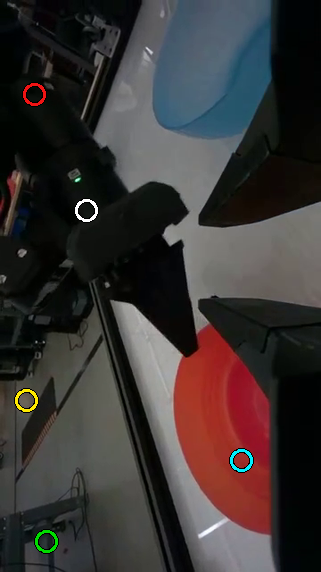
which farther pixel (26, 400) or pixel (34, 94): pixel (26, 400)
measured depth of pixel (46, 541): 2.446 m
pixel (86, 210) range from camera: 0.179 m
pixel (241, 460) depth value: 0.202 m
